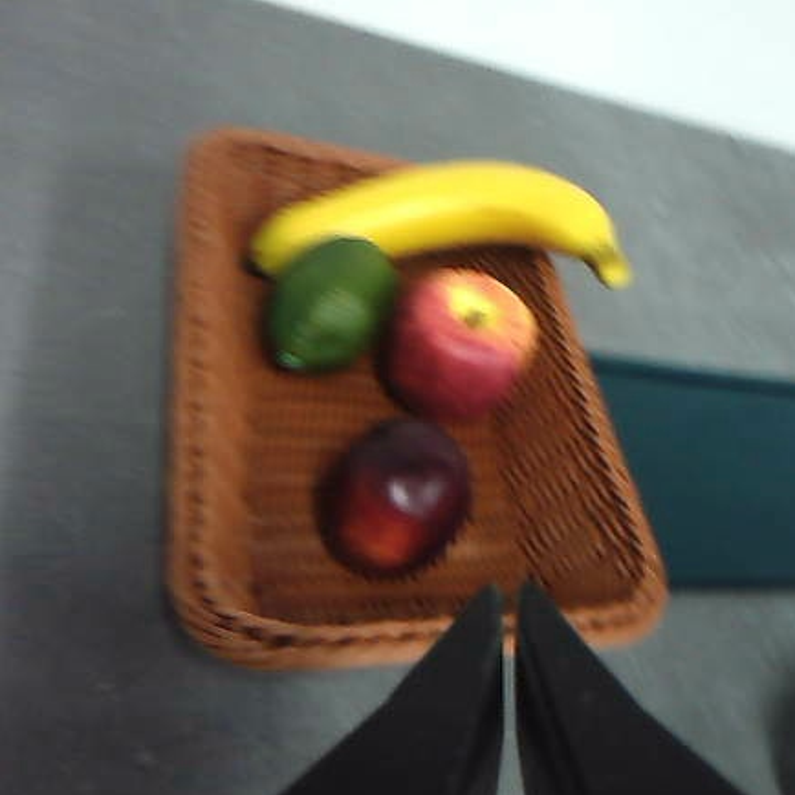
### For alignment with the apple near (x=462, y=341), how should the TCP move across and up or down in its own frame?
In the end effector's frame, pointing the fingers straight at the apple near (x=462, y=341) calls for a shift of 2.3 centimetres left and 3.3 centimetres down.

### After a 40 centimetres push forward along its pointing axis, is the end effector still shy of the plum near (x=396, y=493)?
nope

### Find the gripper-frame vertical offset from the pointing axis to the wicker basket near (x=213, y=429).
In gripper coordinates, the vertical correction needed to align with the wicker basket near (x=213, y=429) is 4.8 centimetres down.

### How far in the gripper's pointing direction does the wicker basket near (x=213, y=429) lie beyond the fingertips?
Approximately 19.1 centimetres.

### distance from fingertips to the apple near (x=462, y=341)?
Something like 26.6 centimetres.

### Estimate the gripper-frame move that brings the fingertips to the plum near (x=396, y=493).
In the gripper frame, the offset from the fingertips to the plum near (x=396, y=493) is 4.6 centimetres left, 7.4 centimetres down and 18.8 centimetres forward.

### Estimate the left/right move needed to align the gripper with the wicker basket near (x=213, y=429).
Roughly 11.5 centimetres left for the wicker basket near (x=213, y=429).

